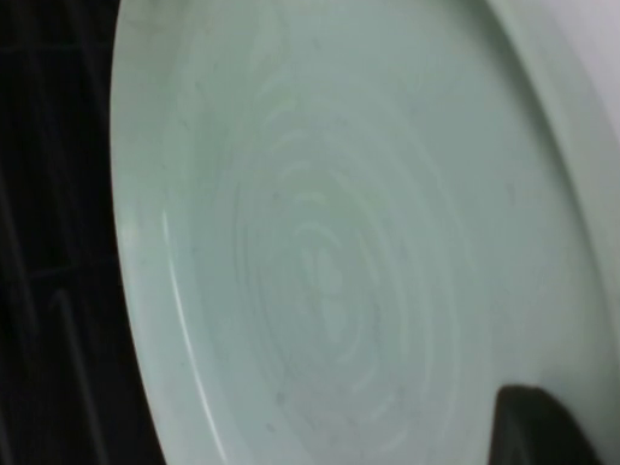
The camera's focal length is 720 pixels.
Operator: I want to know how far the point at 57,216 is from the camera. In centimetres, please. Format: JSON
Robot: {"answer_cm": 35.2}
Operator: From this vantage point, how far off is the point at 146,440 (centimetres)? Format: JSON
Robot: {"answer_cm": 33.7}
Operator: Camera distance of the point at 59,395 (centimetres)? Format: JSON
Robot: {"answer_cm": 32.8}
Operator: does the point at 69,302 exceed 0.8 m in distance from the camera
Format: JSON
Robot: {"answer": false}
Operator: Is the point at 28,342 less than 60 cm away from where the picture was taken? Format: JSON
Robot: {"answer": true}
